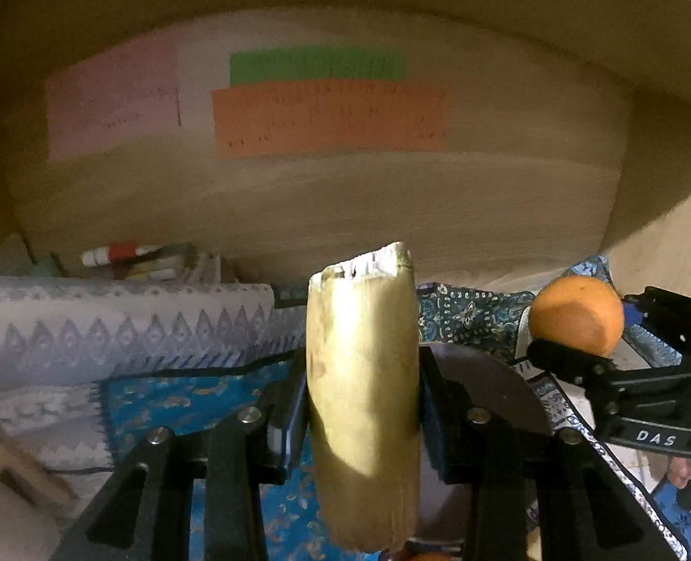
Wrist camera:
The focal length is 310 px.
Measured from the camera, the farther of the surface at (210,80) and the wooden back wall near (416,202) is the wooden back wall near (416,202).
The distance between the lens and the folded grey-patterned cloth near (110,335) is 12.9cm.
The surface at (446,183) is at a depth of 28.2cm.
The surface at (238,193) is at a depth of 25.0cm.
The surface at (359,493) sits 8.0cm from the camera.
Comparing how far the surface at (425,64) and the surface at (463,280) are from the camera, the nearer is the surface at (425,64).
